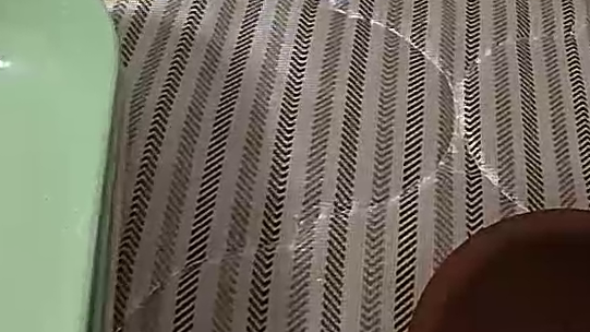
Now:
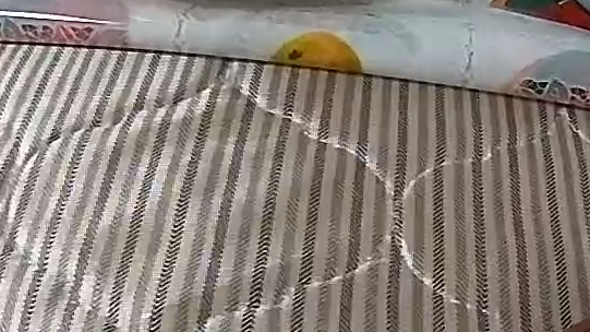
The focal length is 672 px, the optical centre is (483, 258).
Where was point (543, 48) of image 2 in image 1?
out of view
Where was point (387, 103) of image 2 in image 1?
out of view
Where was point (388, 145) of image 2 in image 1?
out of view
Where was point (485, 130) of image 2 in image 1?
out of view
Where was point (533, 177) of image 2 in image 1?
out of view
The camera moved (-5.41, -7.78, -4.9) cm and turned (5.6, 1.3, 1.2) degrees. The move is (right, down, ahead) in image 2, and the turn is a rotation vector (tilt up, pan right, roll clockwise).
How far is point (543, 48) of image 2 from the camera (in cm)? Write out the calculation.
In image 1: out of view, so can't triangulate
Estimated depth ≈ 28.3 cm
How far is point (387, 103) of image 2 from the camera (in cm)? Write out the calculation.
In image 1: out of view, so can't triangulate
Estimated depth ≈ 27.5 cm
